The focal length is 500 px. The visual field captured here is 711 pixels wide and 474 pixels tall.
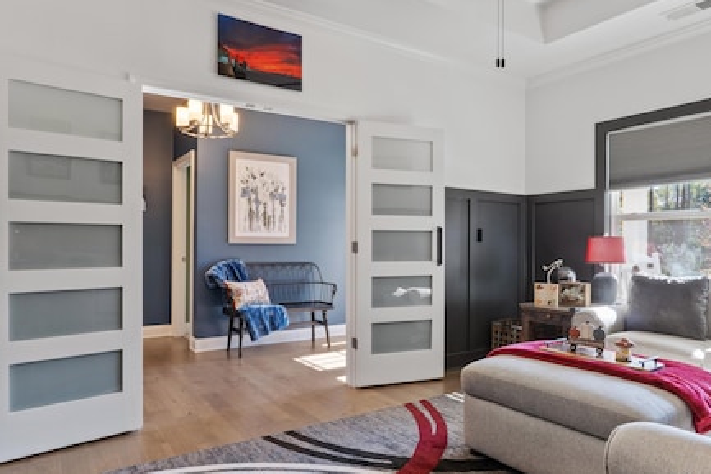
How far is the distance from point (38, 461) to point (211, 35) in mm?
2764

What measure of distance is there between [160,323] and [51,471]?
3776mm

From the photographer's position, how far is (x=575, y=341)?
2.78 metres

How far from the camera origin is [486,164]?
4.98 m

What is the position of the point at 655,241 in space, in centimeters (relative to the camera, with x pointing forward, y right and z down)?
(431, 259, 5)

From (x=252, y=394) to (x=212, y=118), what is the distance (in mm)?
2650

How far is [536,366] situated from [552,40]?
293 centimetres

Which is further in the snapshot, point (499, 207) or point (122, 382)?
point (499, 207)

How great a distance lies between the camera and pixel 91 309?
9.53ft

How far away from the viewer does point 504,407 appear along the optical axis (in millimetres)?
2477

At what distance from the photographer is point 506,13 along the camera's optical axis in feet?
13.1

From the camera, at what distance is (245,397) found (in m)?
3.68

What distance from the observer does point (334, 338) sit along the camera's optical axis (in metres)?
6.09

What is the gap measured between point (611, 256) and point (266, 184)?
3.77 metres

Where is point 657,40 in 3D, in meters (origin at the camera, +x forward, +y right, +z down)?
(4.15, 2.48, -1.61)

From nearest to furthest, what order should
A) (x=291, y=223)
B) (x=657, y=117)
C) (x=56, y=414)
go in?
(x=56, y=414), (x=657, y=117), (x=291, y=223)

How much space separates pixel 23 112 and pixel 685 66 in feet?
15.4

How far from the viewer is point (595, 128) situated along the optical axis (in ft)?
15.3

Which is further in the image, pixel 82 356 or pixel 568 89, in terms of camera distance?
pixel 568 89

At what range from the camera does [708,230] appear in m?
3.97

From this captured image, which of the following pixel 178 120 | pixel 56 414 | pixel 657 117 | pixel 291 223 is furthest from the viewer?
pixel 291 223

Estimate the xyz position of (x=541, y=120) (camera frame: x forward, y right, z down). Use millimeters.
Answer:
(5145, 1895, -1186)

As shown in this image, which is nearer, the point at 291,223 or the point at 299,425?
the point at 299,425
